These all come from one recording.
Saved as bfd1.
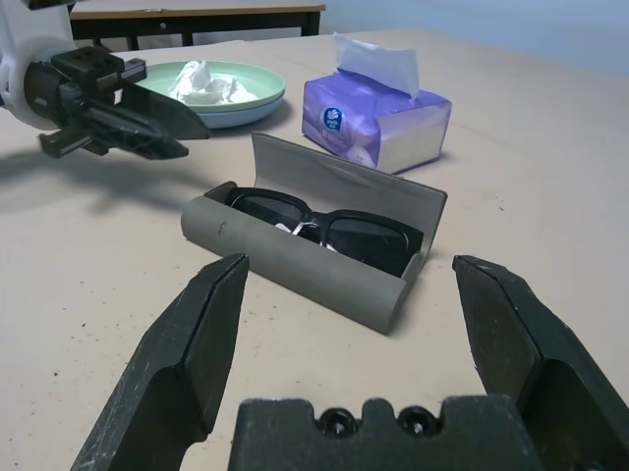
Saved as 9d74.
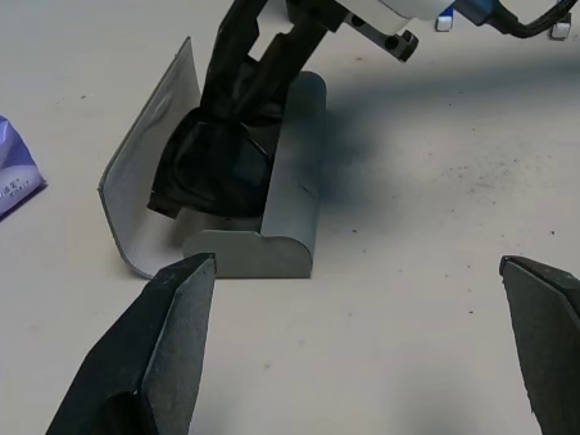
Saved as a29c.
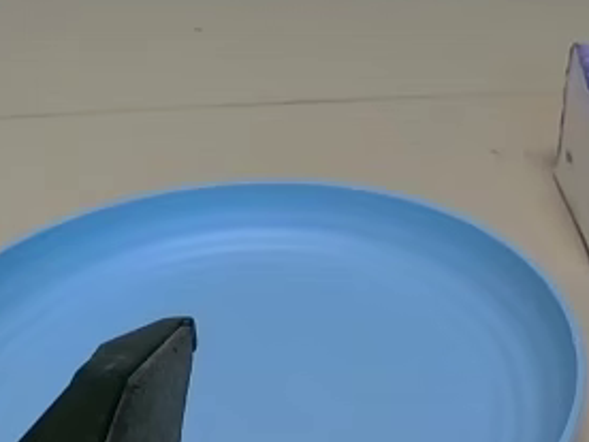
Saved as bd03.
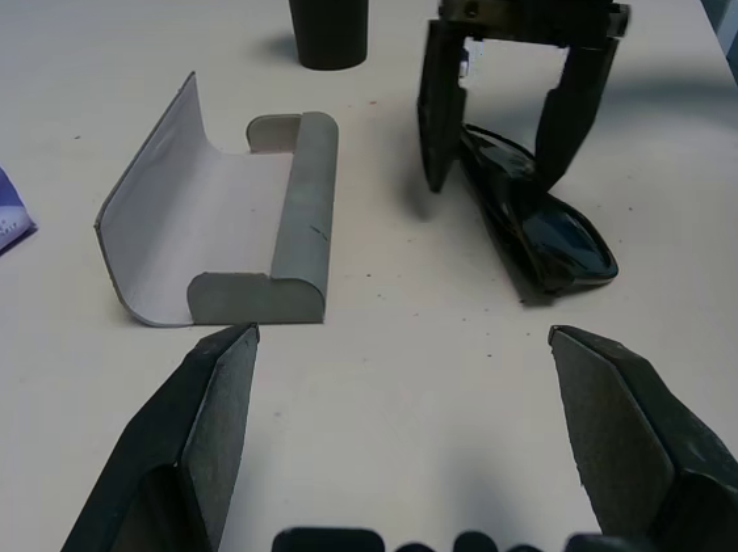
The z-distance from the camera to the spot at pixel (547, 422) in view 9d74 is 9.2 cm.
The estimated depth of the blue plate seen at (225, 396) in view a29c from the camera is 23.7 cm.
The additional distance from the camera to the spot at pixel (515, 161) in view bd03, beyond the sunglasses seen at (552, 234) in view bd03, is 4.7 cm.
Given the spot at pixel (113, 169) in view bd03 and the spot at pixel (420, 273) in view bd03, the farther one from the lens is the spot at pixel (113, 169) in view bd03.
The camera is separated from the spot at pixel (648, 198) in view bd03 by 27.1 cm.
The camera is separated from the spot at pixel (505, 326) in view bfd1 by 9.0 cm.
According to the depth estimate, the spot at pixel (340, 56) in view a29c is 53.0 cm from the camera.
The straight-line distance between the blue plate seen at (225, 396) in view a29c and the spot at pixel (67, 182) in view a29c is 18.3 cm.
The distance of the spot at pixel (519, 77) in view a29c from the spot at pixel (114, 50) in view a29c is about 26.6 cm.
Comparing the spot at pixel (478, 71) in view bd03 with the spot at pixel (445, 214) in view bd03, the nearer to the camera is the spot at pixel (445, 214) in view bd03.
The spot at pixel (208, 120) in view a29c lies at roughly 44.5 cm from the camera.
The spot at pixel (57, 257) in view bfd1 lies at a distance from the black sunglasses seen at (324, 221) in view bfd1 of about 16.8 cm.
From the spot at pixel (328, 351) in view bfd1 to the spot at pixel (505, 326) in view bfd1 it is 12.2 cm.
